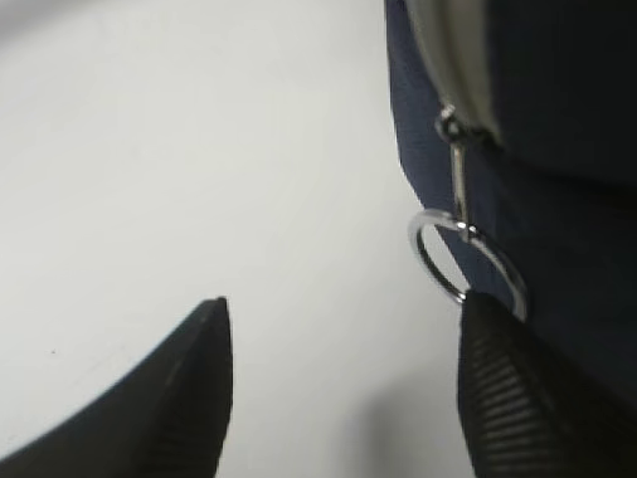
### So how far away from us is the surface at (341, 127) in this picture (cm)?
It's roughly 25.0cm from the lens.

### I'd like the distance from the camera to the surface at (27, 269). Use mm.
I'd say 245mm.

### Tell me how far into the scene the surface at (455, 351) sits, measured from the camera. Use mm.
The depth is 181mm.

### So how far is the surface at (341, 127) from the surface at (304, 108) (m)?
About 0.023m, straight-line.

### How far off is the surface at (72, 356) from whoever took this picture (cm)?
Roughly 21.5cm.

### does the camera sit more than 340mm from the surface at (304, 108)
nope

